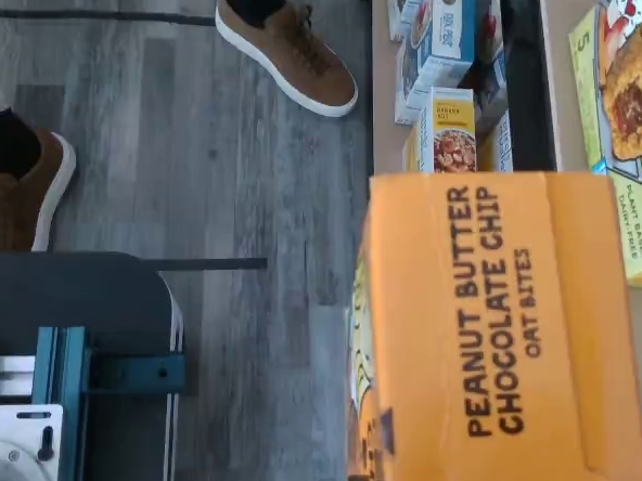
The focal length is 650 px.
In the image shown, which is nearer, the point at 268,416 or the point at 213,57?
the point at 268,416

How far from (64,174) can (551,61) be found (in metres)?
0.908

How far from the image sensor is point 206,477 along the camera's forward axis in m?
0.973

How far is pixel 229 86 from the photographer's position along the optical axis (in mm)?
1185

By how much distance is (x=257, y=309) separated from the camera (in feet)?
3.475

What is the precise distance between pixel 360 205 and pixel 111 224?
0.418 m

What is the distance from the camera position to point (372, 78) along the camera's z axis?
120.2 cm

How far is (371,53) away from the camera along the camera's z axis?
121.5 centimetres

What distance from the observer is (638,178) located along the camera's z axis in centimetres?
32.0

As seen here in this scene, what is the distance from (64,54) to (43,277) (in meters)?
0.621

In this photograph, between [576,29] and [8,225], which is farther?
[8,225]

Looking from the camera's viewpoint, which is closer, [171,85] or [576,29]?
[576,29]

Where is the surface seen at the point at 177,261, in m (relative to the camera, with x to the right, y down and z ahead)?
(-0.236, 0.035, 1.076)

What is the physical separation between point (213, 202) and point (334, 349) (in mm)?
323

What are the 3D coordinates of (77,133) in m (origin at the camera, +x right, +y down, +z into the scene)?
(-0.417, -0.183, 1.138)

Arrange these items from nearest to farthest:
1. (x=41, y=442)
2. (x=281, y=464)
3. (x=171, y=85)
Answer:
1. (x=41, y=442)
2. (x=281, y=464)
3. (x=171, y=85)

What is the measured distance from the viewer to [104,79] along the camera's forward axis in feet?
3.854

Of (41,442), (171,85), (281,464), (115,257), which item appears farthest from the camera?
(171,85)

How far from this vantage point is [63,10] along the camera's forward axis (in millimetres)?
1213

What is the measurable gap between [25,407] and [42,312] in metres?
0.121

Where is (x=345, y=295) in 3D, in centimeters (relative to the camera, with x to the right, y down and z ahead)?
(4.0, 9.1, 107.6)

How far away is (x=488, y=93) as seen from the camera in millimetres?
924

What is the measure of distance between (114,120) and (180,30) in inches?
8.38
